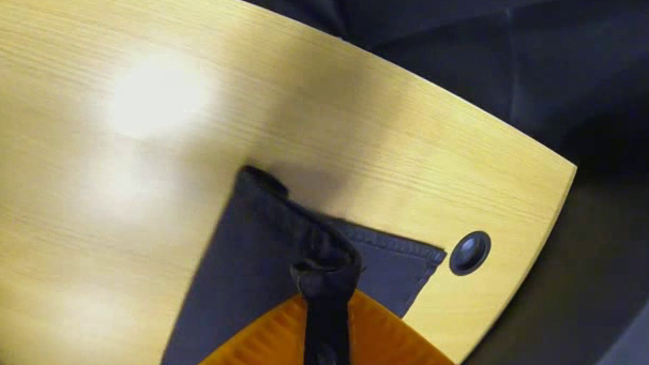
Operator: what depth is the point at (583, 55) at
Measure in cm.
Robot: 33.1
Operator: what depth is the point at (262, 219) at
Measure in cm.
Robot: 21.4
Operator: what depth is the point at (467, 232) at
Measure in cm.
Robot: 30.6
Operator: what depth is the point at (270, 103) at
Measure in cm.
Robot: 21.3
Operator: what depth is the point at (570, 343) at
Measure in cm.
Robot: 26.9
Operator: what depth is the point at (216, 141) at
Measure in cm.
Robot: 21.2
